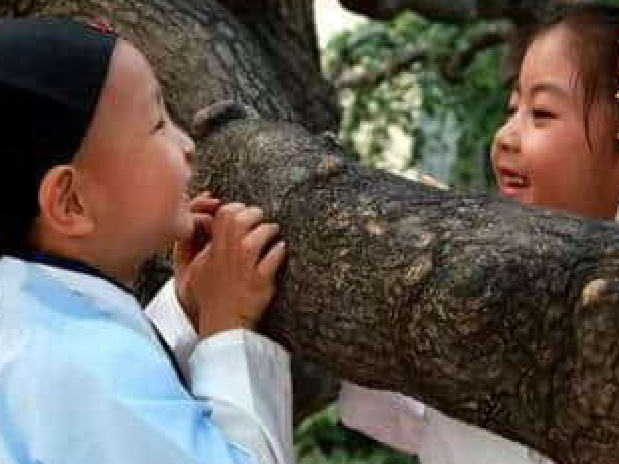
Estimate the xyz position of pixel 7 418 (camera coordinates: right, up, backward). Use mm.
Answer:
(-273, -168, -1522)

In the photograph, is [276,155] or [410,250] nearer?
[410,250]

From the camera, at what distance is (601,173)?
6.21ft

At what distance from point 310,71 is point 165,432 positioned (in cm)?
161

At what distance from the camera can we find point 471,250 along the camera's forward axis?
1346mm

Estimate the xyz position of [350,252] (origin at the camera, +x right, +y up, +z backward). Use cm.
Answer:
(4, -2, -146)

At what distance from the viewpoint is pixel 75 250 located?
1.62 meters

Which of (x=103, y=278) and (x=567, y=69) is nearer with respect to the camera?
(x=103, y=278)

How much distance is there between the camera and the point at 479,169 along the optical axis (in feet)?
19.9

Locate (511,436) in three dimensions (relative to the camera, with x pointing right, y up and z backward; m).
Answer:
(0.16, -0.17, -1.37)

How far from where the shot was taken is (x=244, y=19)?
2.97m

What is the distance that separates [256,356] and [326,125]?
4.43ft

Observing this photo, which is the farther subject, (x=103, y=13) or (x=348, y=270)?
(x=103, y=13)

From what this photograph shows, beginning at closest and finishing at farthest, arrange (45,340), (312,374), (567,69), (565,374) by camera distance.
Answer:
1. (565,374)
2. (45,340)
3. (567,69)
4. (312,374)

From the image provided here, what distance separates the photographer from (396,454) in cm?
640

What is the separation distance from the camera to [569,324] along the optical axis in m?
1.27

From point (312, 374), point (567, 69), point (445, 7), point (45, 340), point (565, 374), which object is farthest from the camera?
point (445, 7)

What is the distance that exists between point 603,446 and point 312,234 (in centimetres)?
36

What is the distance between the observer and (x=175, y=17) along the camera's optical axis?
2.11 m

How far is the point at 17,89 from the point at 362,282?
1.18 feet

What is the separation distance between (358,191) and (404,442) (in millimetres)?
421

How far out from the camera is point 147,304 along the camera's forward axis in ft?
6.41

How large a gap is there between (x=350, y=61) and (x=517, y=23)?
3.83 ft
